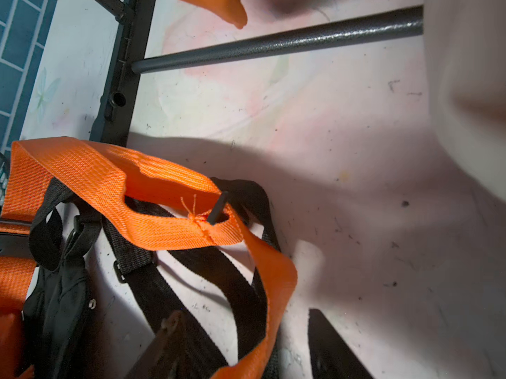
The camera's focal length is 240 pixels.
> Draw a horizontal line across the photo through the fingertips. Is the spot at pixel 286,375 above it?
No.
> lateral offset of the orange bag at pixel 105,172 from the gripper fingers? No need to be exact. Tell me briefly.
Should be 0.11 meters left.
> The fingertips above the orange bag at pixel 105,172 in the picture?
No.
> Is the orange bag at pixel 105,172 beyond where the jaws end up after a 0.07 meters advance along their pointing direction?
yes
